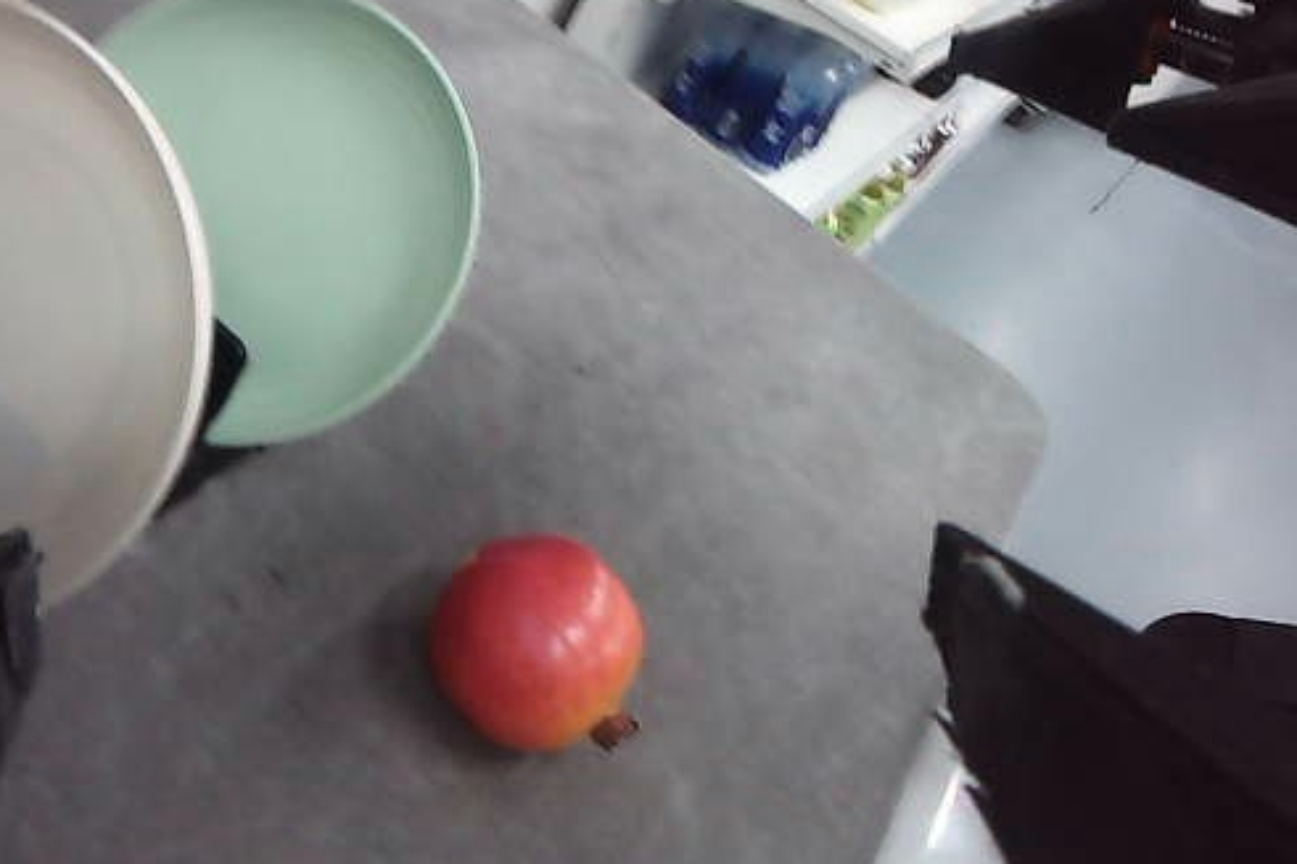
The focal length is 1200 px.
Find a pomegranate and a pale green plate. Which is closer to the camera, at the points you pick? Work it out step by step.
Pomegranate: at (537, 640), depth ≈ 44.7 cm
Pale green plate: at (313, 120), depth ≈ 53.5 cm
Depths: 44.7 < 53.5
Closer: pomegranate
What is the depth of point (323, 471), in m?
0.549
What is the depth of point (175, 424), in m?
0.363
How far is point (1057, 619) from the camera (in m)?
0.104
